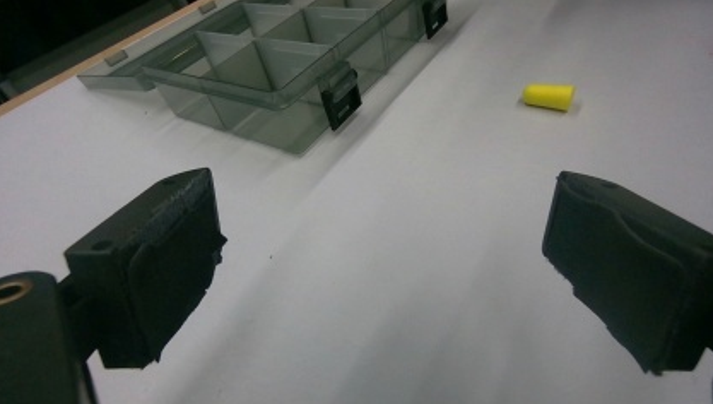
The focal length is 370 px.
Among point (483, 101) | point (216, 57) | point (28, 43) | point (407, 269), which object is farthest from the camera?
point (28, 43)

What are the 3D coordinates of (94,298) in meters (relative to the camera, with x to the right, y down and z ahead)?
(-0.046, 0.017, 0.064)

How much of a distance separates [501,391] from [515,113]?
0.478ft

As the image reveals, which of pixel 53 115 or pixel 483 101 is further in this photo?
pixel 53 115

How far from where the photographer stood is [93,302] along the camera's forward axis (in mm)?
65

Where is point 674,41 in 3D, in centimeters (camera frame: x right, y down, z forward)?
(19.2, -9.7, 22.3)

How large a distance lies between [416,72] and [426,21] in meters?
0.04

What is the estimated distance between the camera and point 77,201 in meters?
0.22

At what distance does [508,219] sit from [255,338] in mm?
112

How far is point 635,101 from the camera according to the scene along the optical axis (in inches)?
7.55

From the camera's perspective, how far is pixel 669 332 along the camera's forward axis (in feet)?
0.21

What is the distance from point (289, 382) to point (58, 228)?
0.17 metres

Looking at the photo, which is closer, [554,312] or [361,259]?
[554,312]

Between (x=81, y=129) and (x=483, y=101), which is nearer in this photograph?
(x=483, y=101)

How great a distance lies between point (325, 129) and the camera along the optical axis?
22.4 cm

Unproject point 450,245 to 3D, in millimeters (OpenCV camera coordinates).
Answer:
(39, 18, 152)

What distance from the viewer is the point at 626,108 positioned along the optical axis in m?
0.19

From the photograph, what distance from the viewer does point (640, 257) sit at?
0.07 metres

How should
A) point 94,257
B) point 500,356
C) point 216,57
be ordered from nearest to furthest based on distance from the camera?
point 94,257
point 500,356
point 216,57

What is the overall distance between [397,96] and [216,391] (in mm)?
186

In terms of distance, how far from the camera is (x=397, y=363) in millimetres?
124

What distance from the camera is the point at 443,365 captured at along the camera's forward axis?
0.12 meters

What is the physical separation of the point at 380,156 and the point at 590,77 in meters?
0.13
